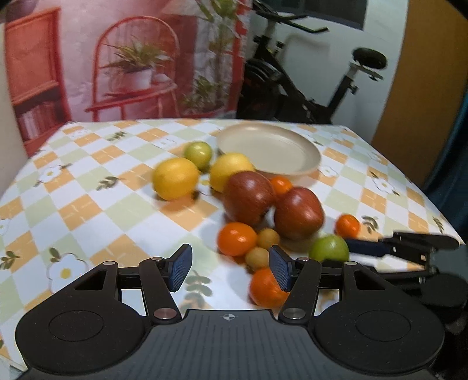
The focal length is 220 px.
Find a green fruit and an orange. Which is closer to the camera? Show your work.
Green fruit: at (330, 247), depth ≈ 19.2 cm
Orange: at (236, 238), depth ≈ 22.4 cm
Compare the depths: 19.2 < 22.4
Closer to the camera: green fruit
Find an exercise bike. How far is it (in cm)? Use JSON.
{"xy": [262, 100], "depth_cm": 135.3}
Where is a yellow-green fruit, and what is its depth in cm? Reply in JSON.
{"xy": [257, 256], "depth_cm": 21.5}
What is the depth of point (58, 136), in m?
0.422
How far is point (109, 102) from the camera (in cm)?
73.2
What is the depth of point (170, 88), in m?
0.935
